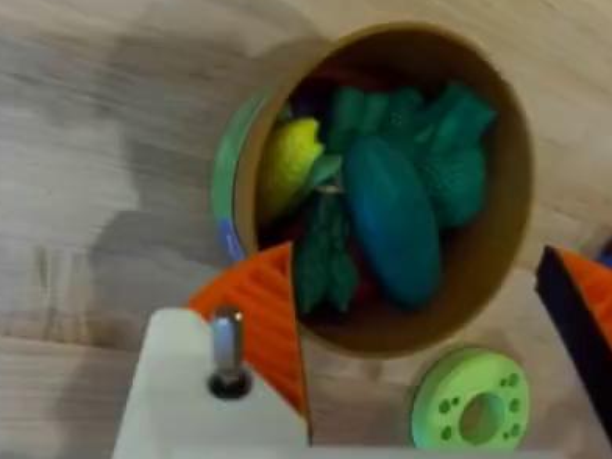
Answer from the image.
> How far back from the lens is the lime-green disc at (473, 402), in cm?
39.4 centimeters.
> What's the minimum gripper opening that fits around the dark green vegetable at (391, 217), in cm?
3.2 centimeters.
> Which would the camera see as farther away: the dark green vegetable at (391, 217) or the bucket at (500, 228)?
The bucket.
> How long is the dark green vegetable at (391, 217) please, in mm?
78 millimeters.
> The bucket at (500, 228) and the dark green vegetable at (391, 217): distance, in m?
0.069 meters.
